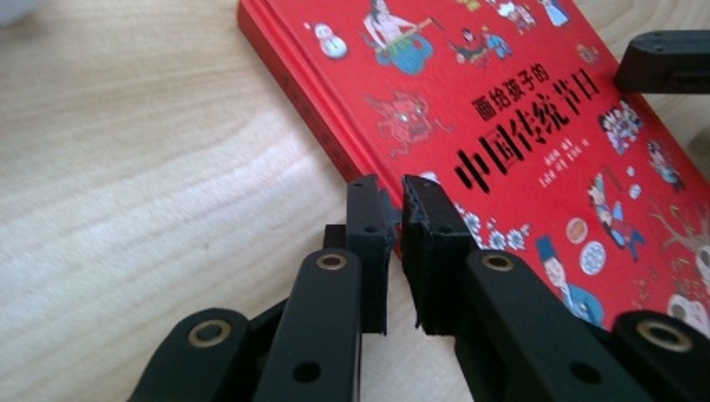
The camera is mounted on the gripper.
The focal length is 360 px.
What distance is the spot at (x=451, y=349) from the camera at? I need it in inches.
4.7 inches from the camera.

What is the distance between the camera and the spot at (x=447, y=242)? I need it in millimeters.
Its depth is about 74 millimeters.

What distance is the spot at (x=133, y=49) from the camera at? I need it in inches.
The depth is 4.3 inches.

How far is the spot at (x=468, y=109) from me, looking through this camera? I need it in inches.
It's 5.1 inches away.

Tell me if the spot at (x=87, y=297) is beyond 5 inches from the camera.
No

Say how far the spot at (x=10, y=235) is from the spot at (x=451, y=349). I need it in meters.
Around 0.125 meters, point to point.

